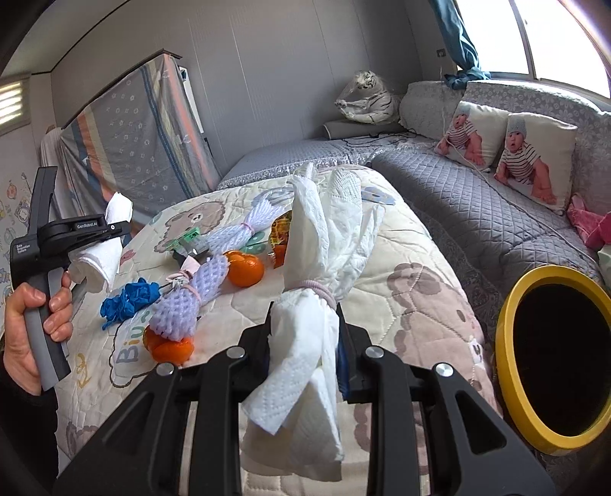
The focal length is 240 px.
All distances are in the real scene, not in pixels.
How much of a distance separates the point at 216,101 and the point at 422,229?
7.305ft

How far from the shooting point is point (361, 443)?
11.4 centimetres

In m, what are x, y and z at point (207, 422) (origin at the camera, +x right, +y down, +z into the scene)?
(-0.025, 0.045, 0.044)

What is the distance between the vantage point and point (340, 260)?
109mm

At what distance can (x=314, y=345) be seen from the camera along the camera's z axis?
0.239ft

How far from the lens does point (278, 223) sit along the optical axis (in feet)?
1.131

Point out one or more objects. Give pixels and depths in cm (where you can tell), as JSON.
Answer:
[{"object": "grey quilted couch", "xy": [477, 214], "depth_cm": 52.4}, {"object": "blue glove", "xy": [130, 298], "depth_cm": 28.5}, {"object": "yellow-rimmed trash bin", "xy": [508, 324]}]

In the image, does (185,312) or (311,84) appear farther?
(311,84)

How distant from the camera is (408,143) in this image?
1268 mm

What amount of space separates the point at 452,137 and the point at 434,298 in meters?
1.156

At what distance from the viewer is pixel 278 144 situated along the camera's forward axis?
2050 mm

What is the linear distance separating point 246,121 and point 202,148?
556mm

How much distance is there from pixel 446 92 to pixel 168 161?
7.162 feet

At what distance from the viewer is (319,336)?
0.252ft

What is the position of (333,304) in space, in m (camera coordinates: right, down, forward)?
(0.012, 0.025, 0.100)

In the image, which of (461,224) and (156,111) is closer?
(461,224)

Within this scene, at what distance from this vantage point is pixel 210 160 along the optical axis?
5.720 feet

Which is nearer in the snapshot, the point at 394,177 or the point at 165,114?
the point at 394,177
